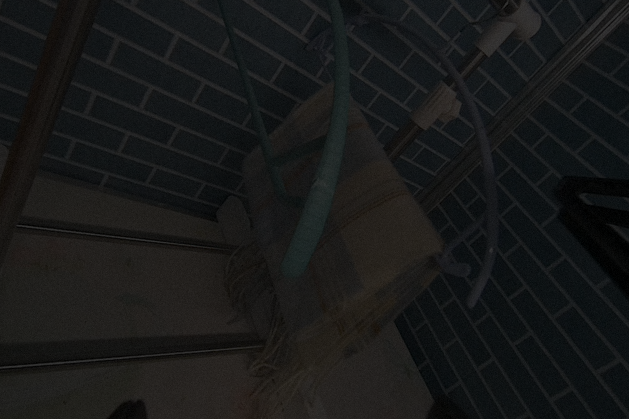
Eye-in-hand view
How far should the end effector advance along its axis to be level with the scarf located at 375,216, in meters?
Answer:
I'd say 0.28 m.
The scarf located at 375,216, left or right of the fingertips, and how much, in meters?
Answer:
That's 0.09 m right.
